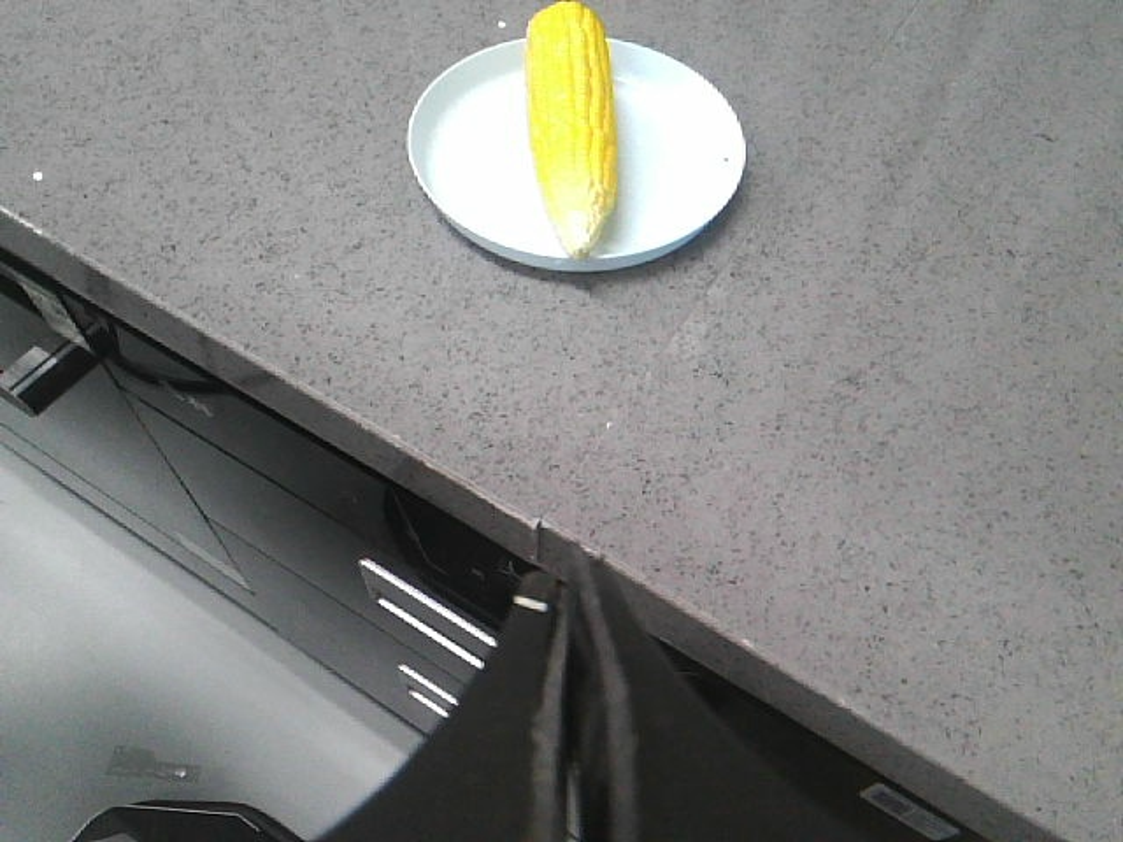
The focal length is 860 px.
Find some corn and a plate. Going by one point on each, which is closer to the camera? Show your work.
Corn: pixel (571, 106), depth ~ 44.6 cm
Plate: pixel (679, 135), depth ~ 50.8 cm
Comparison: 44.6 < 50.8
Answer: corn
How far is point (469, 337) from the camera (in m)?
0.421
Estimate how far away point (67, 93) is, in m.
0.511
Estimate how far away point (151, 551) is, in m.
1.213
